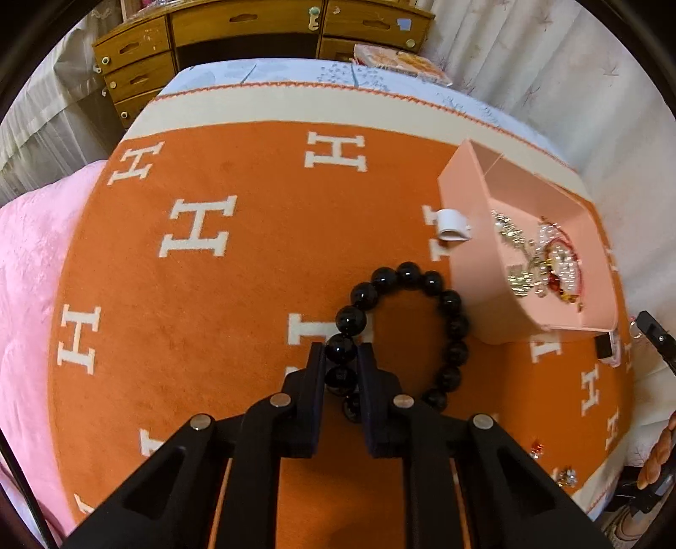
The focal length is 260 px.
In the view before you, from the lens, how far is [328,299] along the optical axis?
14.3cm

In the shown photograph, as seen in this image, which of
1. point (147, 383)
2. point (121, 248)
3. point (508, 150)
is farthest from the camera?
point (508, 150)

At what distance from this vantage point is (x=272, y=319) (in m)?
0.14

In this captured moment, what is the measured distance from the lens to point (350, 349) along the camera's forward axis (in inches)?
4.72

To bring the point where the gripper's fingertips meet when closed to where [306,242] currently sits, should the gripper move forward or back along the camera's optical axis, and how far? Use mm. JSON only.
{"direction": "forward", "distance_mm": 22}

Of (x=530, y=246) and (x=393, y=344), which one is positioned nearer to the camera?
(x=393, y=344)

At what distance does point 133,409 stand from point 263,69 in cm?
35.7

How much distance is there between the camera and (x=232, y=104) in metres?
0.19

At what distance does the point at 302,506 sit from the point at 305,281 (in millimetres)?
128

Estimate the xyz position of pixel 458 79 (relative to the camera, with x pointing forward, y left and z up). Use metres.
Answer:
(0.519, -0.359, 0.612)

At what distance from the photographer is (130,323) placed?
0.12 m

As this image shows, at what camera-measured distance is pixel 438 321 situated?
148mm

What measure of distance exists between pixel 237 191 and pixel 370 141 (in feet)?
0.38

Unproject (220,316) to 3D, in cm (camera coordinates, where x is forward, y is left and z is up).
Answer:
(13.0, 6.3, -1.6)

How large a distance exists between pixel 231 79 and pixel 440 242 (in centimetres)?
28.4

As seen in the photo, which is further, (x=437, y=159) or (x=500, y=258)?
(x=437, y=159)

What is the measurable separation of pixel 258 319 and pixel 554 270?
236 millimetres

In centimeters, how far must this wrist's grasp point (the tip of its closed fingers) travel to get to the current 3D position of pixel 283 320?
3.3

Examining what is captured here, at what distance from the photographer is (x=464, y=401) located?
0.13 meters

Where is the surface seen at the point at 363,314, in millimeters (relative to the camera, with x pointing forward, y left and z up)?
(132, -14, -14)

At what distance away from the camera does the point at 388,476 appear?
11.4 cm

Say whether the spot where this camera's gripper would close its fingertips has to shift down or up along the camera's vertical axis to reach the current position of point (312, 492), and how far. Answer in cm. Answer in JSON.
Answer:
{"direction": "down", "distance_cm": 7.5}

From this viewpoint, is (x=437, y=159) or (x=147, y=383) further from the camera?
(x=437, y=159)

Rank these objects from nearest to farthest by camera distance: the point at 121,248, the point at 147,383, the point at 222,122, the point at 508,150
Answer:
the point at 147,383, the point at 121,248, the point at 222,122, the point at 508,150

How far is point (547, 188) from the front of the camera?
161mm

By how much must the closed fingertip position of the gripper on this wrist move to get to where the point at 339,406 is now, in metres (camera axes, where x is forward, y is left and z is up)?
(-0.006, -0.002, -0.027)

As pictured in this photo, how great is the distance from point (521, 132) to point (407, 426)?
1.444 feet
